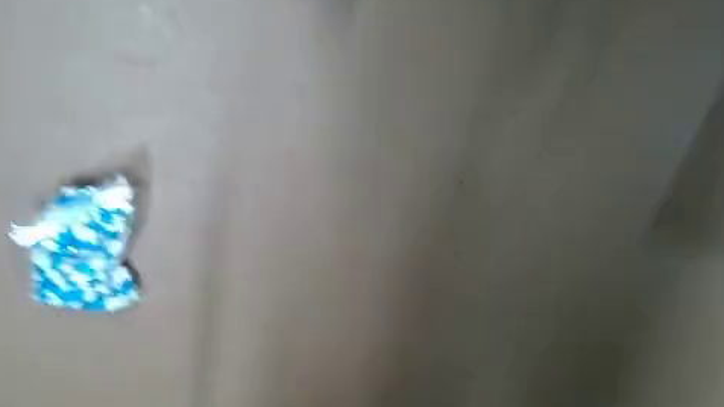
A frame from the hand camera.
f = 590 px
The blue blister pack has a depth from the camera of 44.8 centimetres.
To grasp the blue blister pack, the gripper must open about 9.2 centimetres.
